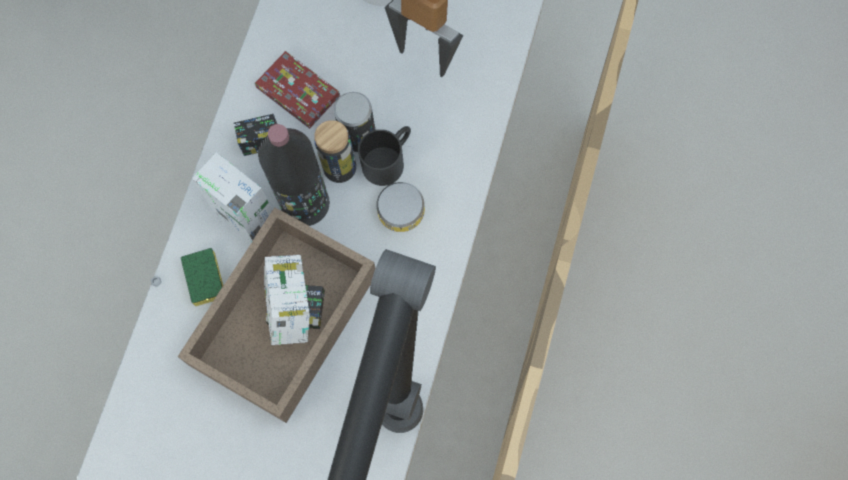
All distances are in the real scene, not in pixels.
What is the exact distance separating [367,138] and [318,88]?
0.16 m

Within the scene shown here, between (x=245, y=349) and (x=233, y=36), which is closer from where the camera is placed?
(x=245, y=349)

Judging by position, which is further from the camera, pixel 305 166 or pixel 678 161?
pixel 678 161

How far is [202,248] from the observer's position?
185.4 cm

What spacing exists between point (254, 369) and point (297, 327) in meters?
0.14

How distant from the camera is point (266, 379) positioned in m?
1.77

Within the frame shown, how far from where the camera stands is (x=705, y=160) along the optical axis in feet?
8.86

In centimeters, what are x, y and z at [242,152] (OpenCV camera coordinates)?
(-32.9, -15.9, 188.9)

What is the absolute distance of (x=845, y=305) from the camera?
257.2cm

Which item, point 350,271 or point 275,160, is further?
point 350,271

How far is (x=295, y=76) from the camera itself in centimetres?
193.0

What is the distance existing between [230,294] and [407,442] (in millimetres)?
389

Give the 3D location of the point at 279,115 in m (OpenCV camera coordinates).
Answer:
(-0.268, -0.231, 1.930)

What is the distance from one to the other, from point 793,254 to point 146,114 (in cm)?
171.8

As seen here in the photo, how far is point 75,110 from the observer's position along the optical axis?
2.79 meters

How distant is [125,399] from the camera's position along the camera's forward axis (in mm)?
1774

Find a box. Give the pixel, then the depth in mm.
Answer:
[253,132], 1856 mm

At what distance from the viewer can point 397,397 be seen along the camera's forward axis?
1.56 metres
